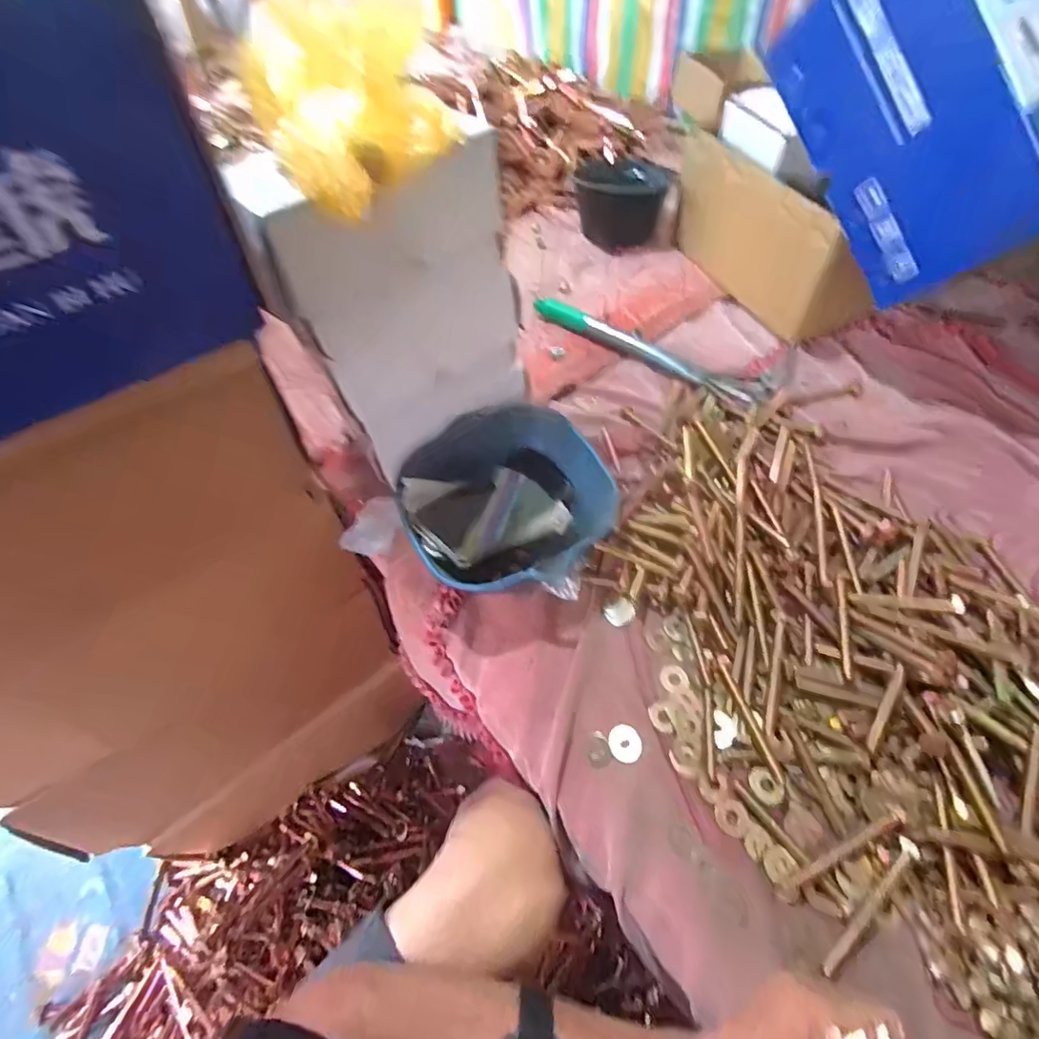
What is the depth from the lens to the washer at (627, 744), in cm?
45.3
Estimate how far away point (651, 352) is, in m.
0.68
